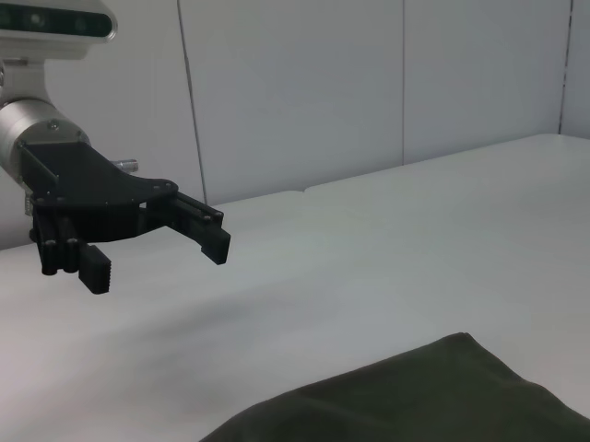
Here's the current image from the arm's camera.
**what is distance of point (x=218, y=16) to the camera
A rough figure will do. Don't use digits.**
eighty centimetres

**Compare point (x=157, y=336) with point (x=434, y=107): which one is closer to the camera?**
point (x=157, y=336)

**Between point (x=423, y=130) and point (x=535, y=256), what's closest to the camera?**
point (x=535, y=256)

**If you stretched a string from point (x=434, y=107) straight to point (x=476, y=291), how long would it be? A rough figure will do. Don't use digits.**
fifty-five centimetres

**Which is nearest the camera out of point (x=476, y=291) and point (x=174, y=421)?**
point (x=174, y=421)

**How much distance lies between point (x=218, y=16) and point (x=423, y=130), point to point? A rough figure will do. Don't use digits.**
forty-three centimetres

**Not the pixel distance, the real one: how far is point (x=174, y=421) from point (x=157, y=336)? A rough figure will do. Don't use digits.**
thirteen centimetres

